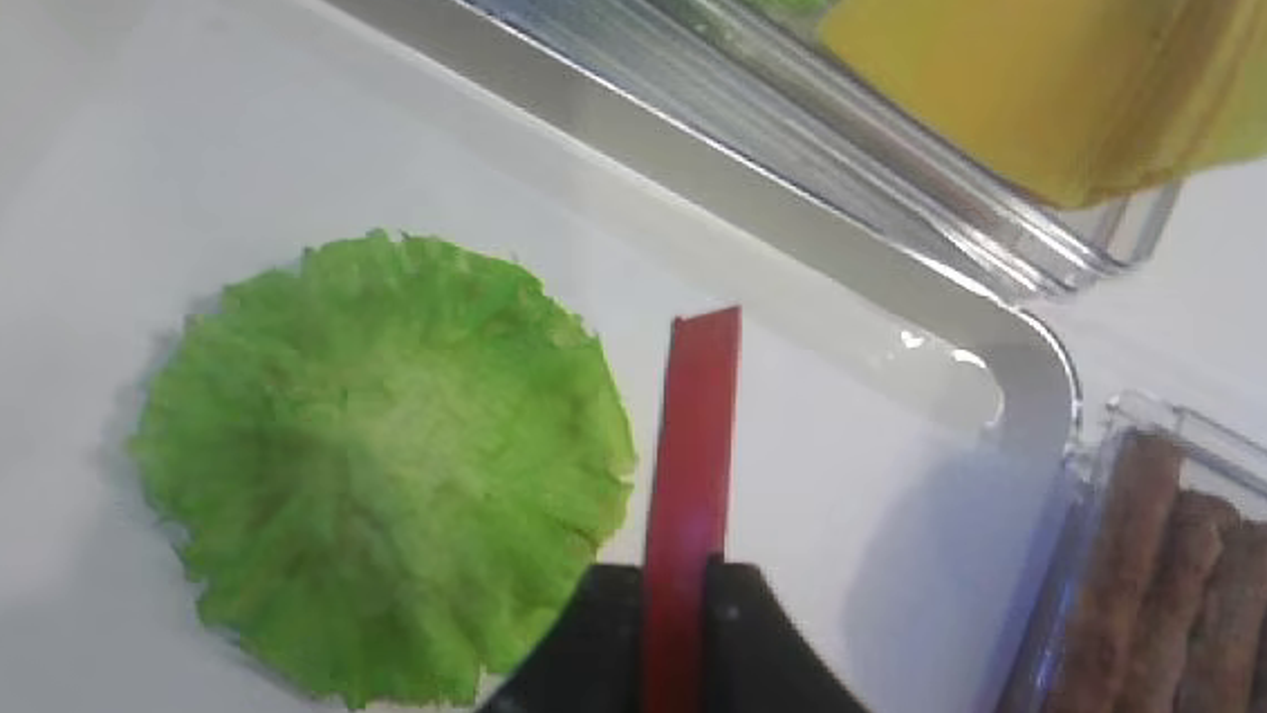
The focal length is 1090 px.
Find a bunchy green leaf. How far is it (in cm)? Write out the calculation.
Pixel: (384, 445)
Edge pixels: (248, 649), (513, 265)
Size in the image = √((513 − 248)² + (649 − 265)²) = 467 px
Actual size ≈ 11.6 cm
Depth = focal length × actual size ÷ size in the image = 1090 × 11.6 ÷ 467 = 27.1 cm
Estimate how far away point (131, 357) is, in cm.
28.5
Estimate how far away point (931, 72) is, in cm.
32.2
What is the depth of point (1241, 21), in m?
0.290
